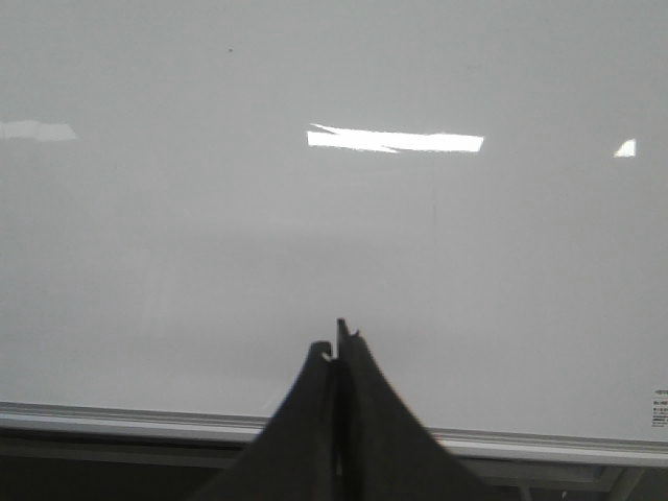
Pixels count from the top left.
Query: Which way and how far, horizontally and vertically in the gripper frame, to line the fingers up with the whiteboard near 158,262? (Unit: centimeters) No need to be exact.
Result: 12 centimeters to the left and 7 centimeters down.
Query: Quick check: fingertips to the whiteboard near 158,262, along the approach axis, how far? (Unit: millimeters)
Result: 230 millimeters.
